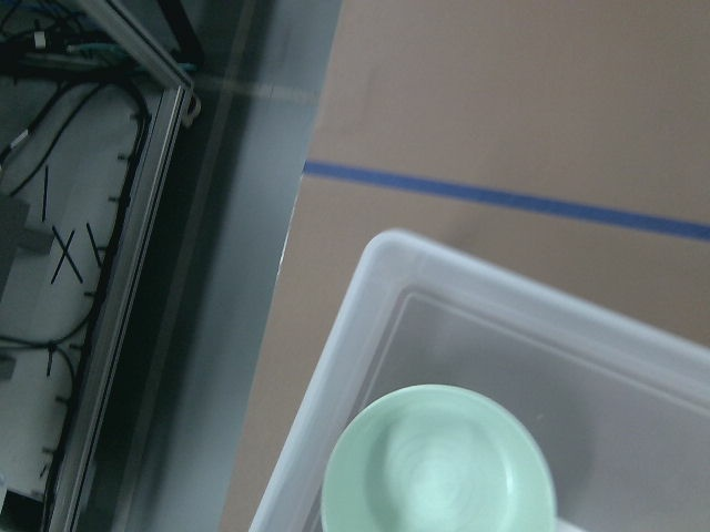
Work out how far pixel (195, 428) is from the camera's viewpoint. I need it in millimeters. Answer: 1184 millimeters
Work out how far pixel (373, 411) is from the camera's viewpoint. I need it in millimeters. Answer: 296 millimeters
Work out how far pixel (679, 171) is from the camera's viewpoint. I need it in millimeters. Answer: 313 millimeters
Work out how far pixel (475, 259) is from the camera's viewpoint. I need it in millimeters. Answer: 326 millimeters
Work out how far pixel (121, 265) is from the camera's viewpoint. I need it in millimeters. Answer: 1138 millimeters
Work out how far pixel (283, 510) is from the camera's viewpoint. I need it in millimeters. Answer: 276 millimeters
